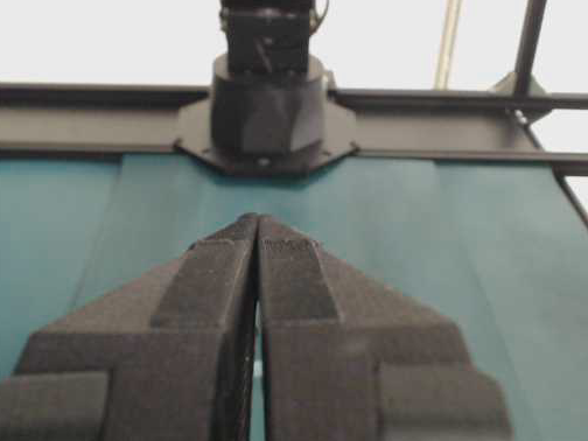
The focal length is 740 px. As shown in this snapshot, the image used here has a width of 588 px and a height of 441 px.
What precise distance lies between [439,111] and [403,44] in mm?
361

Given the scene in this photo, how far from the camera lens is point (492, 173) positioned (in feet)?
2.533

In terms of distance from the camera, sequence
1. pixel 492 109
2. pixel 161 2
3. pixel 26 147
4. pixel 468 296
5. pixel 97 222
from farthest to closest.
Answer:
pixel 161 2
pixel 492 109
pixel 26 147
pixel 97 222
pixel 468 296

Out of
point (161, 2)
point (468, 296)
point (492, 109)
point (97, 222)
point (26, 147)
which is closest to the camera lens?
point (468, 296)

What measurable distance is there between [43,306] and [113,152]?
0.805 ft

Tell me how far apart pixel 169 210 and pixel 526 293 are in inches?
12.44

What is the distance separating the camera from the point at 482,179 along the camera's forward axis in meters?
0.760

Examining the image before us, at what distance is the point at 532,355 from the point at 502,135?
372 millimetres

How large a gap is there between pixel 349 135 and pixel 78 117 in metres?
0.316

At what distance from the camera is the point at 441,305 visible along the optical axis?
572 millimetres

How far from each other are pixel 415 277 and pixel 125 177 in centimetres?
30.4

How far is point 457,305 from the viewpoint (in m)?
0.574

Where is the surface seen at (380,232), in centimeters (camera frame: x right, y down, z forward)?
(7.6, 1.1, 65.6)

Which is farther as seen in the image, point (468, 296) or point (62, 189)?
point (62, 189)

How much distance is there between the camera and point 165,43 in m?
1.167

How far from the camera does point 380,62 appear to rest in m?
1.237

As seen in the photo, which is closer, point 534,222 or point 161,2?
point 534,222

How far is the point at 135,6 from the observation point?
44.47 inches

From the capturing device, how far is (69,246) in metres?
0.627

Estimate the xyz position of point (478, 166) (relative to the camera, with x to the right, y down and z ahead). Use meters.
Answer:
(0.195, -0.057, 0.784)

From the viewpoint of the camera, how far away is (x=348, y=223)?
26.31 inches

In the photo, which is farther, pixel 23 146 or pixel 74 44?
pixel 74 44

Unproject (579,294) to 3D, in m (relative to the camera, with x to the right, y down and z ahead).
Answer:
(0.227, 0.059, 0.596)
